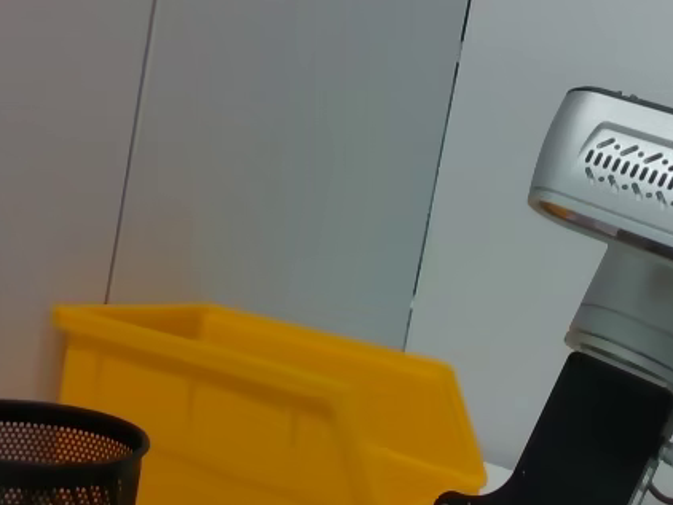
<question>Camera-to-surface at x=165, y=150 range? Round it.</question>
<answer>Roughly 60 centimetres.</answer>
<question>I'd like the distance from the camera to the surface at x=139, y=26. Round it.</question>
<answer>Roughly 56 centimetres.</answer>
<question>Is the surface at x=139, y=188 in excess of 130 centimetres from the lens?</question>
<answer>No.</answer>
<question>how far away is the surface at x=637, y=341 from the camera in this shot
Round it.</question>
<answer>Roughly 33 centimetres.</answer>
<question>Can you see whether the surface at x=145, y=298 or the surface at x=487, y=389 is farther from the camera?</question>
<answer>The surface at x=487, y=389.</answer>
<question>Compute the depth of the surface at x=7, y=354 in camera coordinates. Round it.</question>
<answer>Roughly 52 centimetres.</answer>
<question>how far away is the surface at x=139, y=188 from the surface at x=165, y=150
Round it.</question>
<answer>Roughly 3 centimetres.</answer>
